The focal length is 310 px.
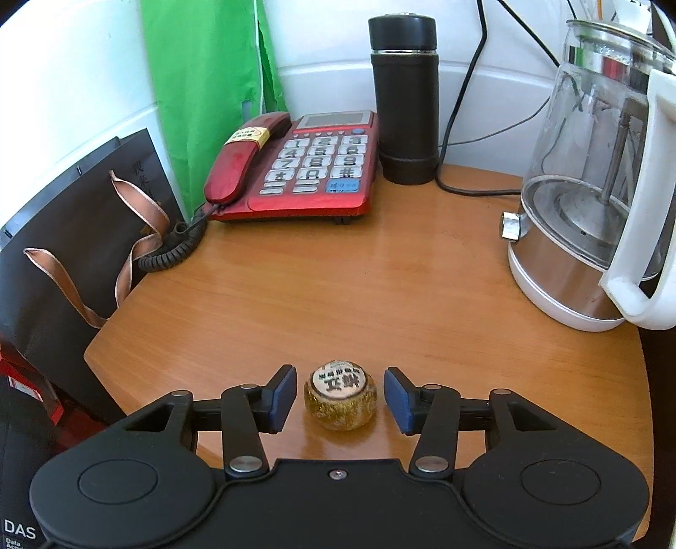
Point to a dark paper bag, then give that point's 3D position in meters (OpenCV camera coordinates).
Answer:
[72,237], at (-0.266, -0.057, 0.225)

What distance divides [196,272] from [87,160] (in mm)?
243

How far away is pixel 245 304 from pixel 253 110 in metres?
0.342

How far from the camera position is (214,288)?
0.900 ft

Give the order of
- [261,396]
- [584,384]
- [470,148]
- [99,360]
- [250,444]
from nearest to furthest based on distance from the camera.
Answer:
[250,444] < [261,396] < [584,384] < [99,360] < [470,148]

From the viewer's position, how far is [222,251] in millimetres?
311

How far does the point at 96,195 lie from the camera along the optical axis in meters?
0.241

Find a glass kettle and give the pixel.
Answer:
[592,203]

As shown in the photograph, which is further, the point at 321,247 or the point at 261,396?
the point at 321,247

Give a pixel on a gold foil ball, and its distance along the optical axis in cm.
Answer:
(340,400), 15.3 cm

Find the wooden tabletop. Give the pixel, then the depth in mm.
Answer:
[359,287], 254 mm

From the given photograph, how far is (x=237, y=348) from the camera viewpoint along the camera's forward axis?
0.226 metres

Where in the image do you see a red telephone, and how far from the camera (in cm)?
(304, 169), 31.6 cm

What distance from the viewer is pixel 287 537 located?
0.124 feet

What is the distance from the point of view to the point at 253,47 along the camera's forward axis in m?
0.357

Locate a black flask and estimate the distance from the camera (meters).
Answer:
(404, 101), 0.289 meters

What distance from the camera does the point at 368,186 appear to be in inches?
11.34

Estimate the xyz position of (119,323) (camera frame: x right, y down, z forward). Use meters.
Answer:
(-0.219, 0.028, 0.258)

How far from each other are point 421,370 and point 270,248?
0.186 meters

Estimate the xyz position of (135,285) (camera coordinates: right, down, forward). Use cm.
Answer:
(-23.9, -1.1, 31.3)

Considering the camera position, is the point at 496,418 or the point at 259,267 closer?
the point at 496,418

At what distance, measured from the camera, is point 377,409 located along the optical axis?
7.19 inches

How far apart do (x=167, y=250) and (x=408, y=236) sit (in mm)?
253
